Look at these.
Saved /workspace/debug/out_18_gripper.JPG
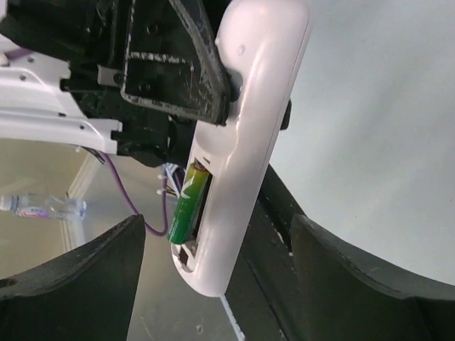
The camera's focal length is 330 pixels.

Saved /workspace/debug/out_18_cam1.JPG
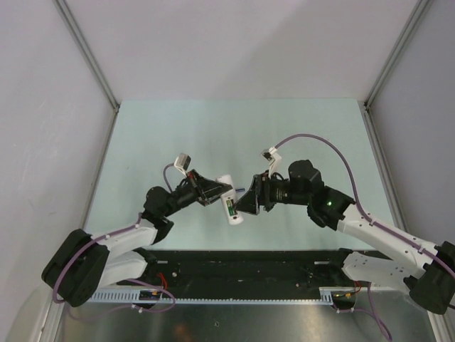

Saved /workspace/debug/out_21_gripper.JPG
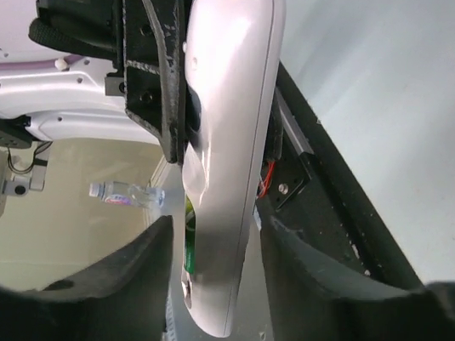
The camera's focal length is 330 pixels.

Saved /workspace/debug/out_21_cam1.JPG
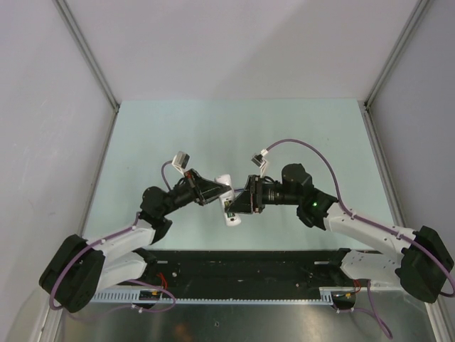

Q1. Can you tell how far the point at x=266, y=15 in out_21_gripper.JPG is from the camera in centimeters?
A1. 7.8 cm

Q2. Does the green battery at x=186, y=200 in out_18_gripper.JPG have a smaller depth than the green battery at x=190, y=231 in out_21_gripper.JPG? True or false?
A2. False

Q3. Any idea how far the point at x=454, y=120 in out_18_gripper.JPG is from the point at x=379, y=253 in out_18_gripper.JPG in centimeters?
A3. 13.6 cm

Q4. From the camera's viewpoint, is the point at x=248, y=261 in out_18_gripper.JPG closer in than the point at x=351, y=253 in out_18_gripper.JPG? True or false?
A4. False

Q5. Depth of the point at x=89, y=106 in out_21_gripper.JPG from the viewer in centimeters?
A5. 33.0 cm

